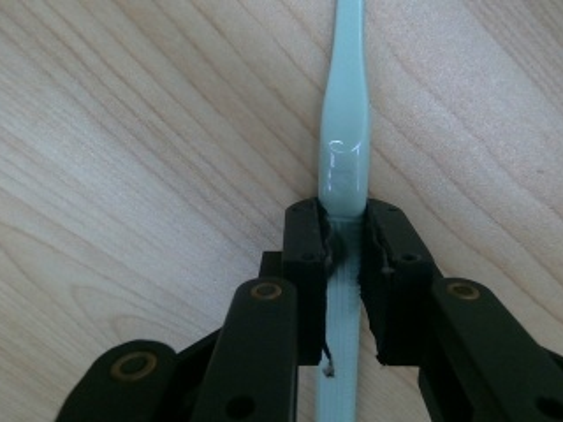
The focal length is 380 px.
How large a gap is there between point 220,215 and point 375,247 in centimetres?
4.9

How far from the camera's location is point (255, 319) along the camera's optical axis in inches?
2.48

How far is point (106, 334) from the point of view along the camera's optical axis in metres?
0.124

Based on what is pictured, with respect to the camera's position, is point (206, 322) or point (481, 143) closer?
point (481, 143)

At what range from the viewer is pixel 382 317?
0.244ft

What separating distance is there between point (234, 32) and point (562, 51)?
0.079m

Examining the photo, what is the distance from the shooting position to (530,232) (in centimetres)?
10.1

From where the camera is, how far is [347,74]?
9.1 centimetres

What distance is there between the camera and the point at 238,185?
105 millimetres

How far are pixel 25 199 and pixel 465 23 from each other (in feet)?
0.410

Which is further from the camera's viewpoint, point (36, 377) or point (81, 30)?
point (36, 377)

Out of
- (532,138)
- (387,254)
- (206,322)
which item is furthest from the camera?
(206,322)

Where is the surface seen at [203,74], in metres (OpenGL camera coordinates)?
(-0.019, 0.034, -0.098)

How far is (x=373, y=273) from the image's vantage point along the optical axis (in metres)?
0.078

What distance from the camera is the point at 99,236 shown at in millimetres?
114

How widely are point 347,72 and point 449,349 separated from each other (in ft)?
0.213

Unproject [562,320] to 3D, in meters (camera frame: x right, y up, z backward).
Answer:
(0.084, -0.033, -0.108)
